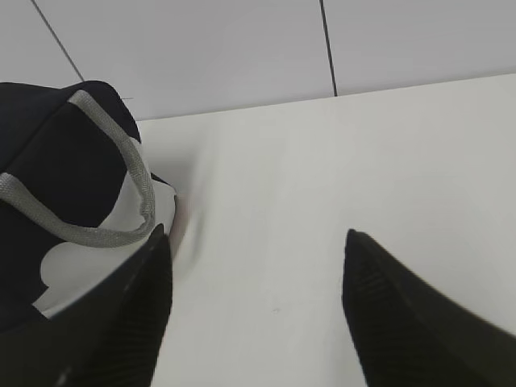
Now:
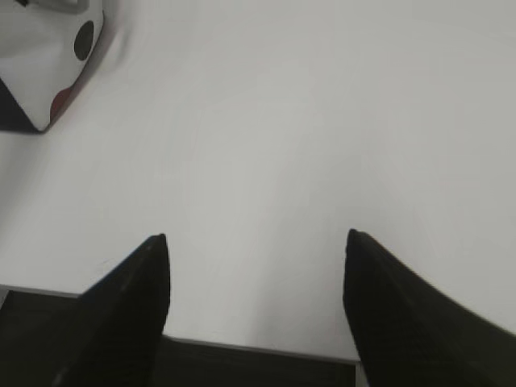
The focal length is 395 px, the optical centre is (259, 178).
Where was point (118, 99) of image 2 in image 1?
[192, 315]
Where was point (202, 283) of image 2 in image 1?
out of view
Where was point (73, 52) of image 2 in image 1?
hidden
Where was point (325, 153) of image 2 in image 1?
out of view
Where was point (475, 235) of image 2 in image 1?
out of view
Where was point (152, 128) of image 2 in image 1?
[233, 362]
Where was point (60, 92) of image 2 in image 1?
hidden
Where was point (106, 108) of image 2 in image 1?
[179, 329]
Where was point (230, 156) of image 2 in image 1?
out of view
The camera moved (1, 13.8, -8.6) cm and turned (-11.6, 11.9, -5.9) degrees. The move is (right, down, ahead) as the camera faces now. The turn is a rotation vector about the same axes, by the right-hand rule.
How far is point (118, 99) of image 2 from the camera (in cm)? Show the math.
Match in image 1: (192, 315)
Lens distortion: small
With the camera's turn undone = (192, 315) rotated by (11.6, -11.9, 5.9) degrees = (98, 224)
Disparity in y = 224 - 99 = 125 px
Pixels from centre = 224 - 178 = 46 px
Depth = (focal length * move down - pixels from centre * move ahead) / disparity = (395 * 13.8 - 46 * (-8.6)) / 125 = (5451 - (-395.6)) / 125 = 5846.6 / 125 = 46.8 cm
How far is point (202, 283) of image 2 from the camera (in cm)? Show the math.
Match in image 1: out of view, so can't triangulate
Depth by eye ~ 34.3 cm
